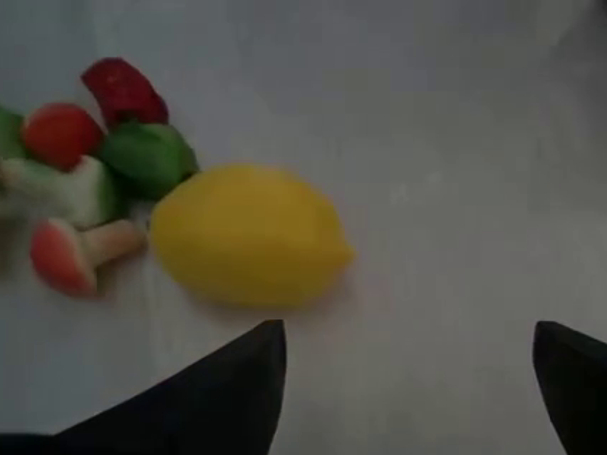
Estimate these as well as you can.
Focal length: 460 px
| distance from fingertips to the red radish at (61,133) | 159 millimeters |
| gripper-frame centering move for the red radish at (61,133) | 129 millimeters to the left / 39 millimeters up |
